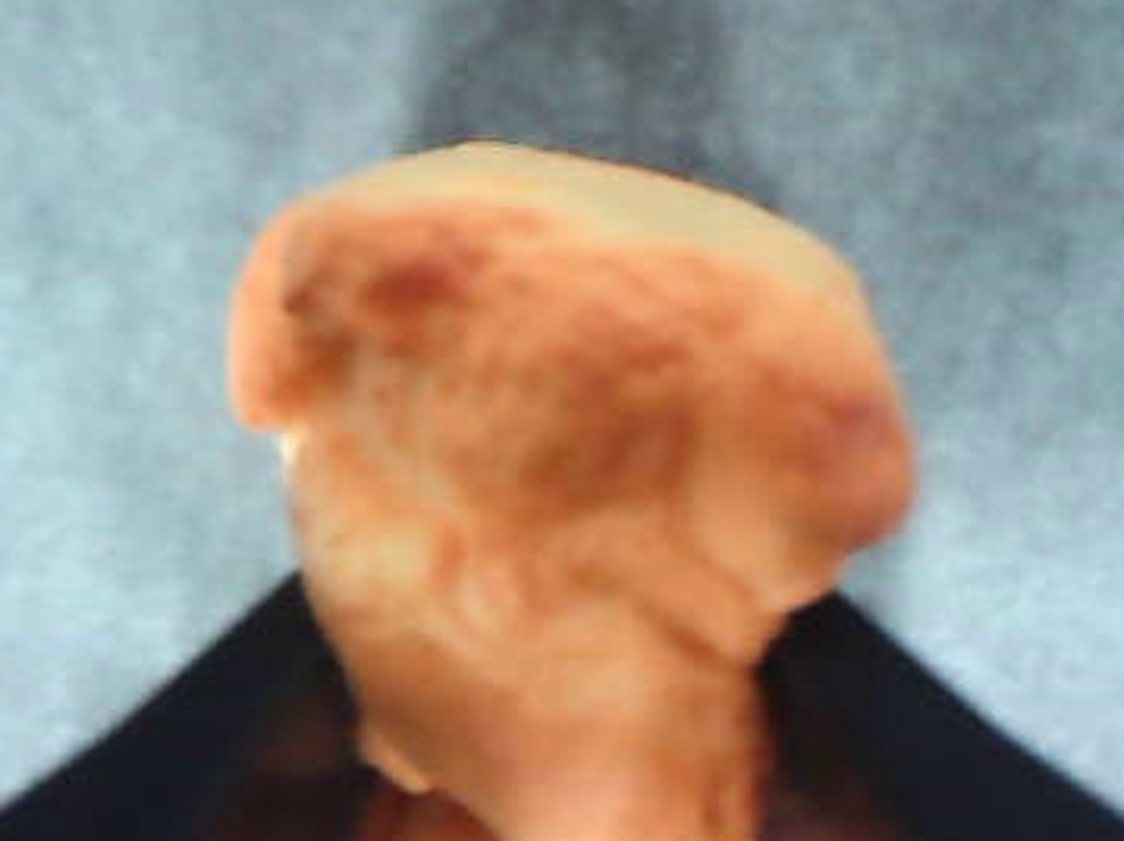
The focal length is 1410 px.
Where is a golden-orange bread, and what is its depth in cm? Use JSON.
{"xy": [585, 406], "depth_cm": 8.7}
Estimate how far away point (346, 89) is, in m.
0.14
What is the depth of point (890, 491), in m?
0.09
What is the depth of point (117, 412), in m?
0.15
